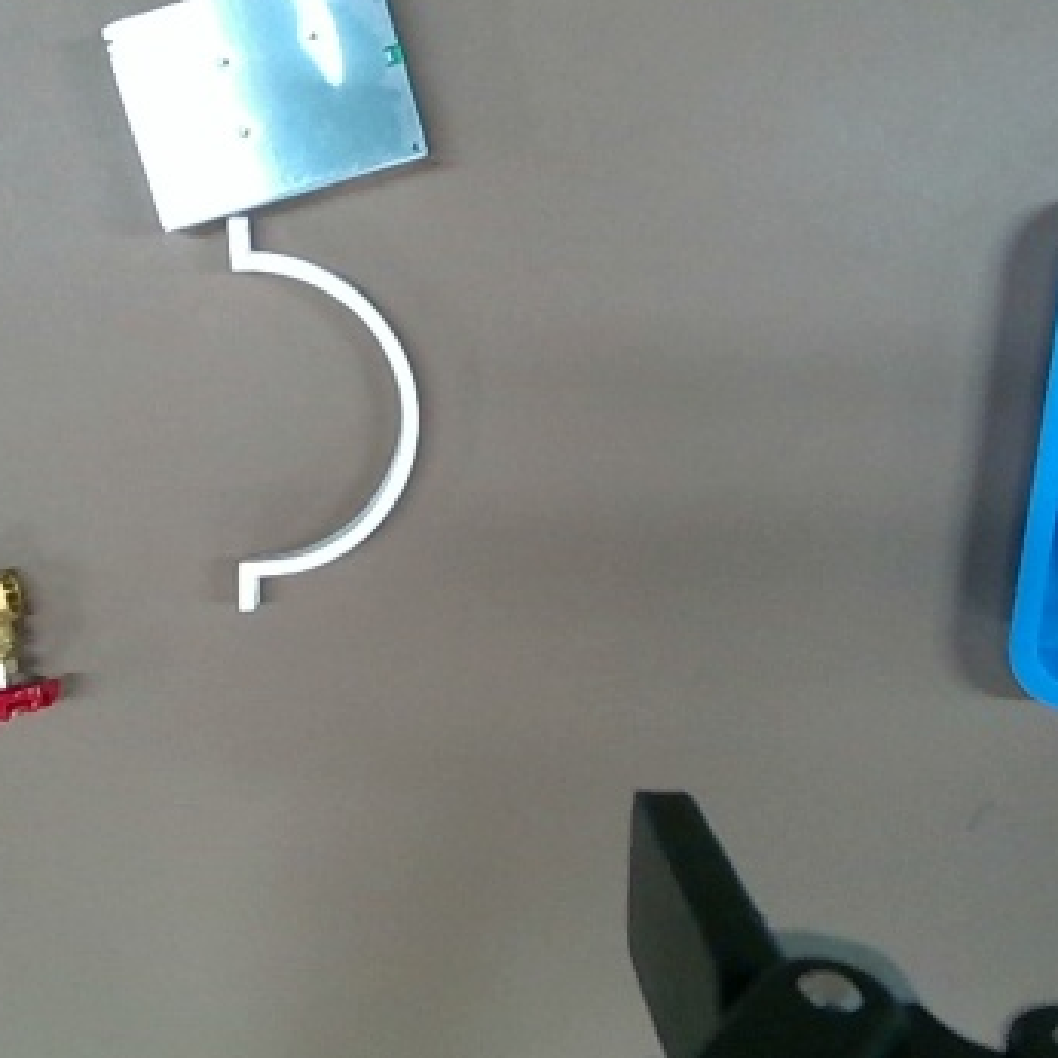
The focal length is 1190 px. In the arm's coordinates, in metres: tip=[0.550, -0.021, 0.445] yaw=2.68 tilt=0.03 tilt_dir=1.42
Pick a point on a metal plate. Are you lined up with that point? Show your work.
Metal plate: pixel (267, 90)
Where the gripper would land: (329, 430)
Gap right in the image ≈ -0.025 m
Gap up in the image ≈ 0.165 m
Image right, in the arm's axes = (cos(yaw), sin(yaw)) = (cos(2.68), sin(2.68)) = (-0.895, 0.445)
Image up, in the arm's axes = (-sin(yaw), cos(yaw)) = (-0.445, -0.895)
Move = gap right × image right + gap up × image up = -0.025 × (-0.895, 0.445) + 0.165 × (-0.445, -0.895) = (-0.051, -0.159) m
Goal = tip + move = (0.550, -0.021) + (-0.051, -0.159) = (0.499, -0.180) m
Distance to move = √((-0.051)² + (-0.159)²) = 0.167 m
Lined up (within 0.02 m)? 0.167 ≥ 0.02, so no
